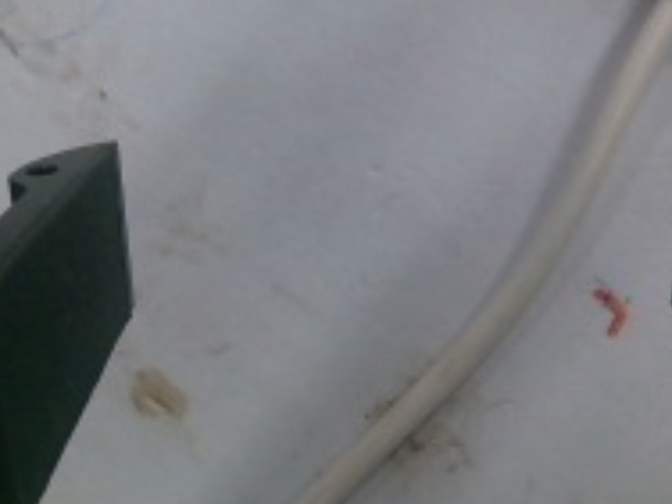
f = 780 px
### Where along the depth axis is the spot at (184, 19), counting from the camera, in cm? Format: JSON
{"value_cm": 20.2}

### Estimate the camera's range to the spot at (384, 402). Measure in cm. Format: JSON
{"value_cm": 19.0}

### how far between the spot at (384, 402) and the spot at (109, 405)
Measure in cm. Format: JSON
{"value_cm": 7.0}

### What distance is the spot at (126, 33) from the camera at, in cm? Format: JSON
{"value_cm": 20.5}

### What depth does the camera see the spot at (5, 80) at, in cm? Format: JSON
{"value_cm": 21.0}

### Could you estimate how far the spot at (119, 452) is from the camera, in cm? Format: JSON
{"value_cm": 20.0}

